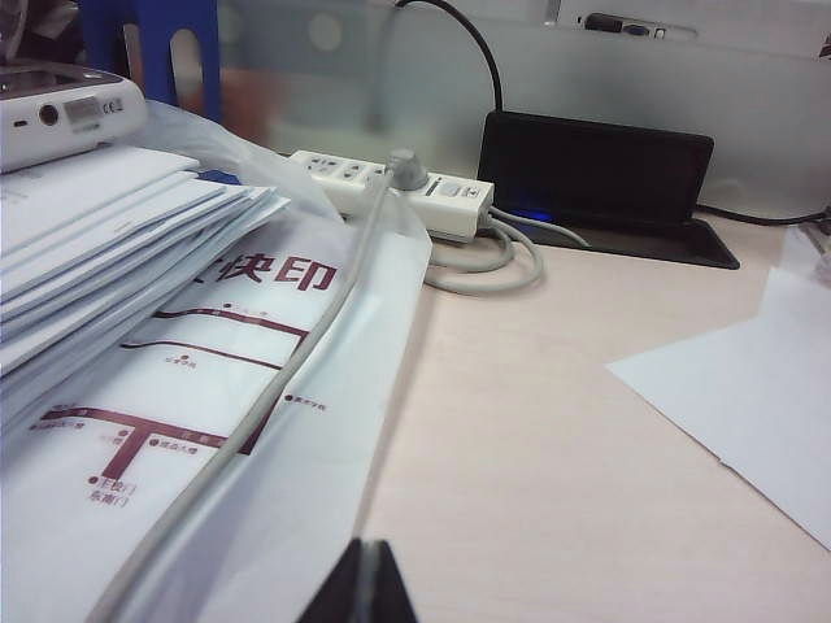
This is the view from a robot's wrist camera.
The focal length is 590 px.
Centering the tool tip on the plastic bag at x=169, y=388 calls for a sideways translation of 12.2 centimeters to the left.
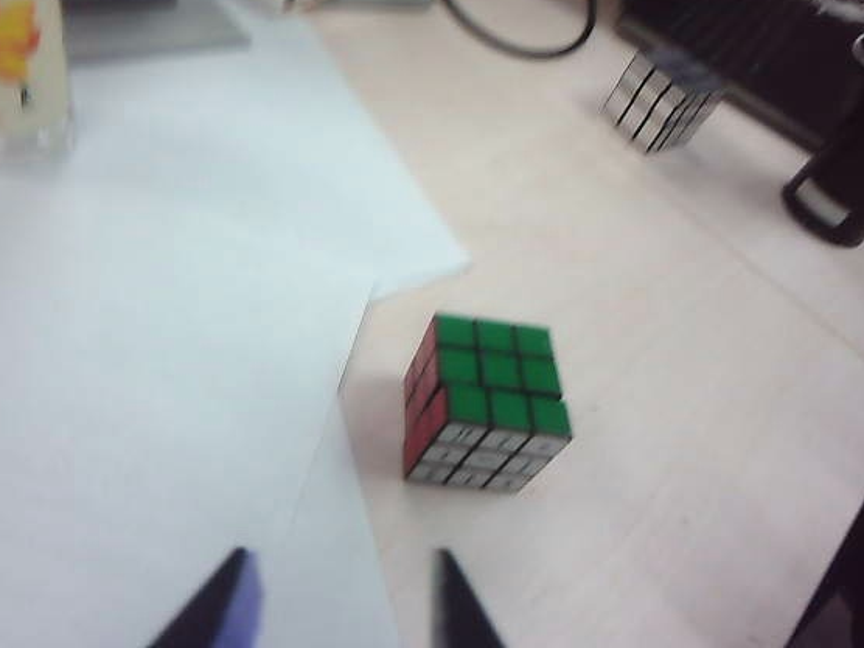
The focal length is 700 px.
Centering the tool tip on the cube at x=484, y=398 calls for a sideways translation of 3.8 centimeters to the right.
